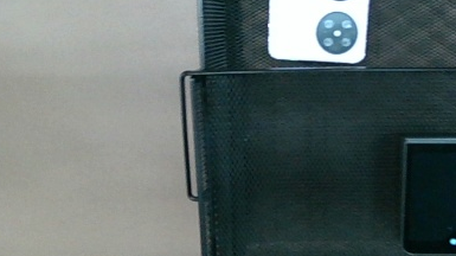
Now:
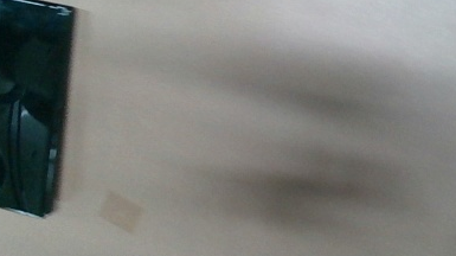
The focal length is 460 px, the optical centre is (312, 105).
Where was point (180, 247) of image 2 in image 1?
[6, 212]
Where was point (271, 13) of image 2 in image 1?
[15, 27]
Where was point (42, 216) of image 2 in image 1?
out of view
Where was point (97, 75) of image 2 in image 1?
out of view
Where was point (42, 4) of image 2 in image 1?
out of view
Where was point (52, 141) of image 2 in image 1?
out of view
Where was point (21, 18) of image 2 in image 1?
out of view
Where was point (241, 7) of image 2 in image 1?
out of view
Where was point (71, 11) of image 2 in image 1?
out of view
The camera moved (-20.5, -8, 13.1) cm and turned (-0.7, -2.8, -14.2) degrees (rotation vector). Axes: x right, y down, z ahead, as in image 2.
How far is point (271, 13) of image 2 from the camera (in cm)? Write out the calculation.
In image 1: (15, 27)
Lens distortion: small
Without the rotation = (15, 27) rotated by (0.7, 2.8, 14.2) degrees = (73, -42)
Shift in x = 73 - 271 = -198 px
Pixels from centre = 73 - 312 = -239 px
Depth = (focal length * move right - pixels from centre * move ahead) / shift = (460 * (-20.5) - (-239) * 13.1) / (-198) = (-9430 - (-3130.9)) / (-198) = -6299.1 / (-198) = 31.8 cm
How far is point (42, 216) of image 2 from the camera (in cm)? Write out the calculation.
In image 1: out of view, so can't triangulate
Depth ≈ 34.8 cm
